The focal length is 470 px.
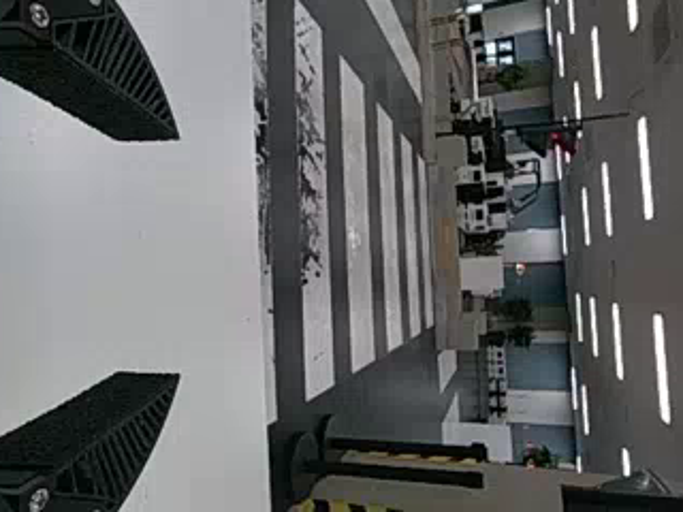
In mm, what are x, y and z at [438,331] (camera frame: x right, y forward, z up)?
(1372, 6554, -1069)

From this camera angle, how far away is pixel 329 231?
2.927 m

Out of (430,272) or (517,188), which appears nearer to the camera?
(430,272)

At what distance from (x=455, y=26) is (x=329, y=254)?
5.547 metres

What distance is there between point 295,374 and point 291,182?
3.277ft

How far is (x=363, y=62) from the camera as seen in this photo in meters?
3.885

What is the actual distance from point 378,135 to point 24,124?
404.5 centimetres

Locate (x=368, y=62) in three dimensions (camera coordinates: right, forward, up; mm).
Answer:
(230, 3981, 1669)

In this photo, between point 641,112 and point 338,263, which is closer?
point 338,263

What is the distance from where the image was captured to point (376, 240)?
12.810 ft

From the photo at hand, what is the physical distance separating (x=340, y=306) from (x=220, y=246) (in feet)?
8.202

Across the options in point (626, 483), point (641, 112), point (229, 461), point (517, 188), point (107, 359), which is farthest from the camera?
point (517, 188)

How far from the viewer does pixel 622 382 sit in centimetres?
742.6

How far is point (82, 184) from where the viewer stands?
372 millimetres

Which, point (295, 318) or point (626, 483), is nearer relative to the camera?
point (626, 483)

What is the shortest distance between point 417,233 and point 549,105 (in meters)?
8.367

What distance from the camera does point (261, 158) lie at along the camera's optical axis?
2.153 meters

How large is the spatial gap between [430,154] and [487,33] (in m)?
7.541

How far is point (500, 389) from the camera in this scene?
41.222ft

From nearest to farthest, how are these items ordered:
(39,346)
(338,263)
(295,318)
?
(39,346)
(295,318)
(338,263)

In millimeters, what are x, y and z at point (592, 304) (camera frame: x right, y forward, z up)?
(5285, 9718, -1011)

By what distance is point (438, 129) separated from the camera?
6766 millimetres

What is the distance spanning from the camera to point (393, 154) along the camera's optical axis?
4.713 m
